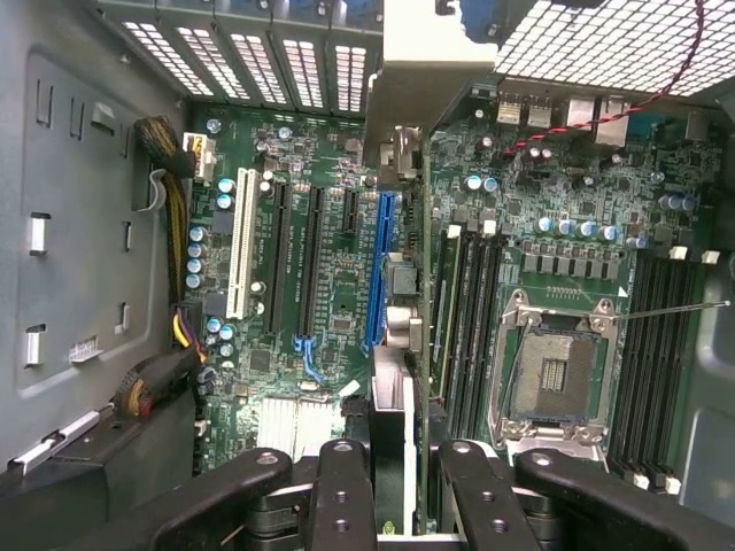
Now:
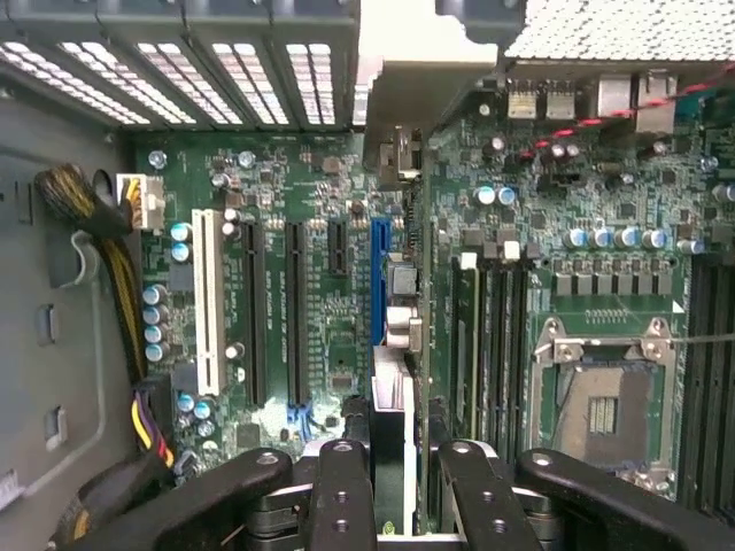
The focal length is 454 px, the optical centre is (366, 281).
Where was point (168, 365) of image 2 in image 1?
[201, 294]
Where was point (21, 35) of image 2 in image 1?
[157, 19]
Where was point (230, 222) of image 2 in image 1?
[267, 181]
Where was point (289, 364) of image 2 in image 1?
[301, 303]
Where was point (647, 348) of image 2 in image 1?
[594, 322]
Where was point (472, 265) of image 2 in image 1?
[456, 235]
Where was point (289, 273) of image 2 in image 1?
[310, 228]
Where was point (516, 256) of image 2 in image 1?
[492, 232]
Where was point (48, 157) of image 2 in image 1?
[142, 111]
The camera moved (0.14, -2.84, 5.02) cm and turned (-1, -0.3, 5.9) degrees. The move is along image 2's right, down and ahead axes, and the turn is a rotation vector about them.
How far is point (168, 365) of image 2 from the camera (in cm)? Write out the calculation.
Match in image 1: (201, 294)
Lens distortion: small
Corrected for the turn = (201, 294) rotated by (1, 0.3, -5.9) degrees = (206, 303)
Disparity in y = 303 - 365 = -62 px
Pixels from centre = 303 - 281 = 22 px
Depth = (focal length * move down - pixels from centre * move ahead) / disparity = (454 * (-2.84) - 22 * 5.02) / (-62) = (-1289.36 - 110.44) / (-62) = -1399.8 / (-62) = 22.6 cm
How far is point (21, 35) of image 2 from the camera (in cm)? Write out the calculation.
Match in image 1: (157, 19)
Lens distortion: small
Corrected for the turn = (157, 19) rotated by (1, 0.3, -5.9) degrees = (131, 32)
Disparity in x = 131 - 21 = 110 px
Pixels from centre = 131 - 366 = -235 px
Depth = (focal length * move right - pixels from centre * move ahead) / disparity = (454 * 0.14 - (-235) * 5.02) / 110 = (63.56 - (-1179.7)) / 110 = 1243.26 / 110 = 11.3 cm
